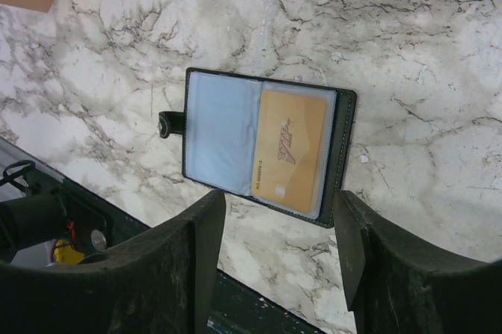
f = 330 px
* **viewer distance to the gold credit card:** 240 millimetres
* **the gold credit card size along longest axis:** 86 millimetres
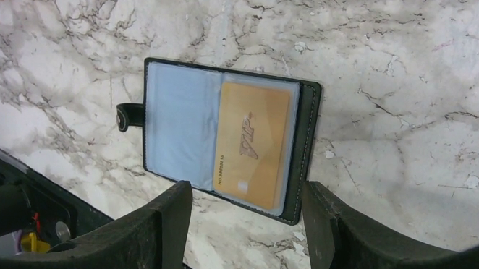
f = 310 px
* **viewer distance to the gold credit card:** 223 millimetres
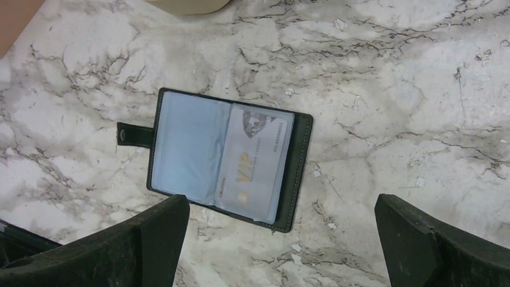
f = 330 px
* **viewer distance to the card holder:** 303 millimetres
